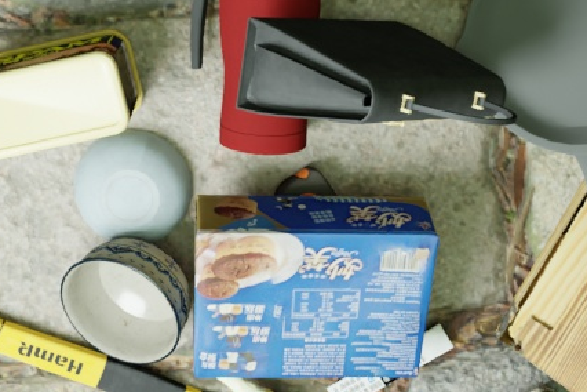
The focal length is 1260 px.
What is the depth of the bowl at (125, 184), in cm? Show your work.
Edge pixels: (73, 184), (192, 184)
Physical span ≈ 10.6 cm
Span in pixels = 192 - 73 = 119 px
Depth = focal length × physical span / span in pixels = 1260 × 10.6 / 119 = 112.2 cm
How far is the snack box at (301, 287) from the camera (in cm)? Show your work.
Edge pixels: (194, 284), (433, 284)
Physical span ≈ 21.0 cm
Span in pixels = 433 - 194 = 239 px
Depth = focal length × physical span / span in pixels = 1260 × 21.0 / 239 = 110.7 cm
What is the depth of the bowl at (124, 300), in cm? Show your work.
Edge pixels: (59, 298), (189, 298)
Physical span ≈ 11.4 cm
Span in pixels = 189 - 59 = 130 px
Depth = focal length × physical span / span in pixels = 1260 × 11.4 / 130 = 110.5 cm
